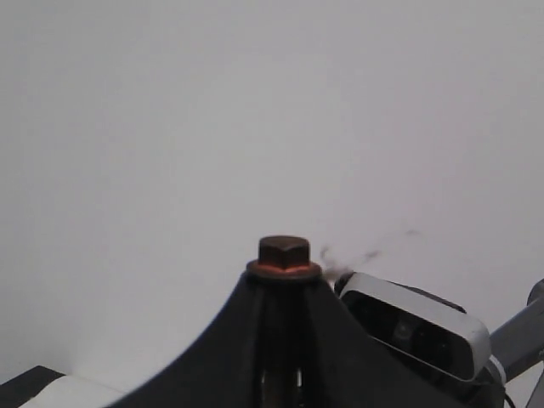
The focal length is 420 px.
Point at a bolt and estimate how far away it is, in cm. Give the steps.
Location: (282, 253)
Edges: (258, 252), (309, 252)
Size in the image = 309 - 258 = 51 px
Actual size ≈ 1.3 cm
Distance from the camera = focal length * actual size / size in the image = 420 * 1.3 / 51 = 10.7 cm
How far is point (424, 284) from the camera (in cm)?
58.2
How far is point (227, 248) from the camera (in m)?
0.651
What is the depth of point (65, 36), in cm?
64.5
